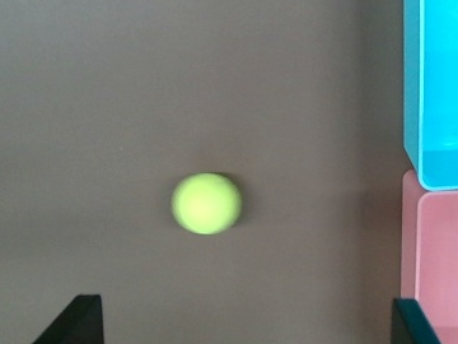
After a vertical flip of this frame, where would the blue bin at (420,12) appear: right or left?
A) right B) left
Answer:
A
As seen from the camera, a string stretched from the gripper to the tennis ball would run in which direction, left or right?
A) right B) left
Answer:
B
